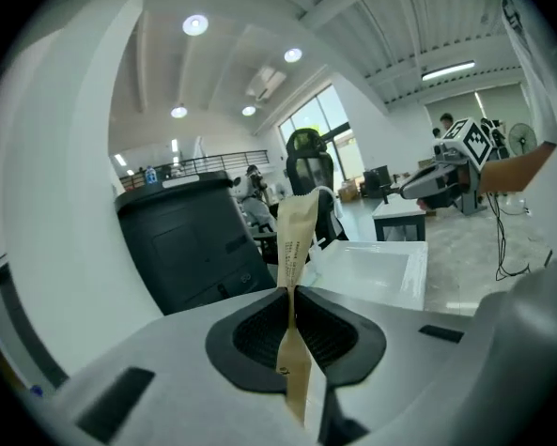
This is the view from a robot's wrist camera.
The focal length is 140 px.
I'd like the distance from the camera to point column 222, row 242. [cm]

approximately 57.1 cm

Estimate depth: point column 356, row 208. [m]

approximately 3.363 m

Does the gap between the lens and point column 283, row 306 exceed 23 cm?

nope

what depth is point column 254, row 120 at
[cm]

approximately 587.7 cm

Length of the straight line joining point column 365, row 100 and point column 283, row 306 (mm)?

approximately 5264 mm

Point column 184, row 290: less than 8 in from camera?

nope

